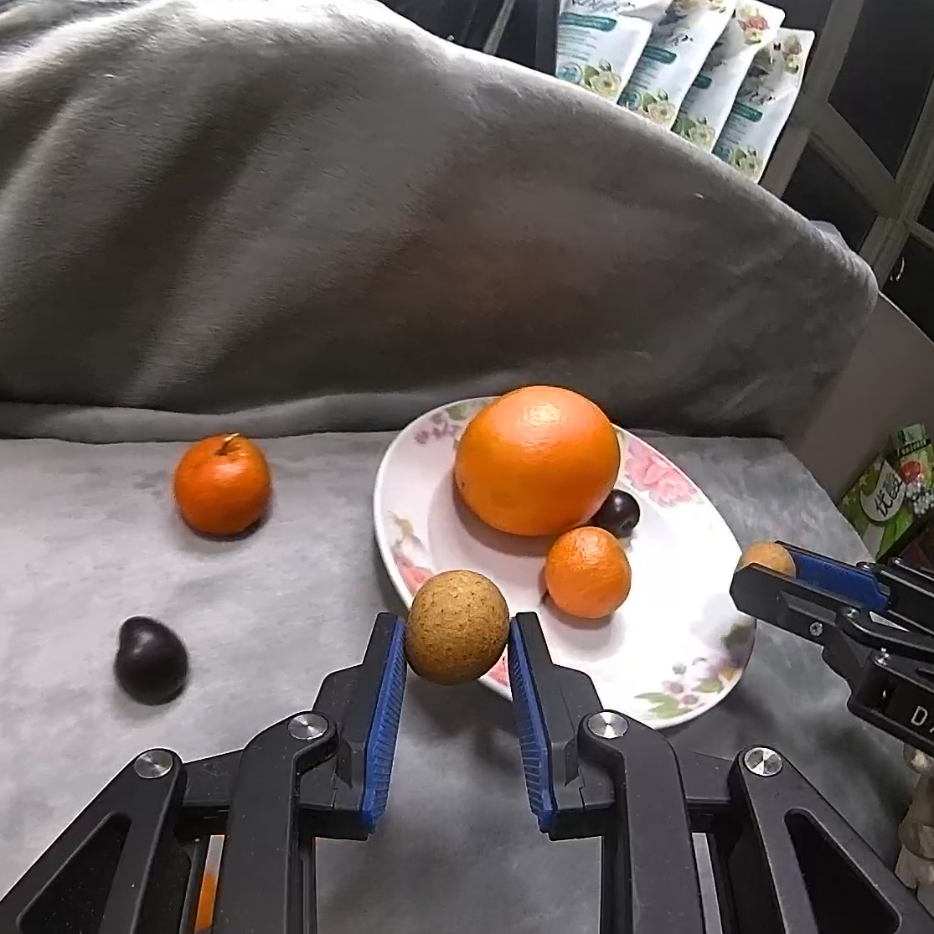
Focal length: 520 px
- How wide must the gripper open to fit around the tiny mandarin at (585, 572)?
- 3.5cm
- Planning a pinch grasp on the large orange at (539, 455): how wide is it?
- 7.0cm
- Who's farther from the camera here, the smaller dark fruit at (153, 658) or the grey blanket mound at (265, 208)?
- the grey blanket mound
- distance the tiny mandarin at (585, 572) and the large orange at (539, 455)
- 4.8cm
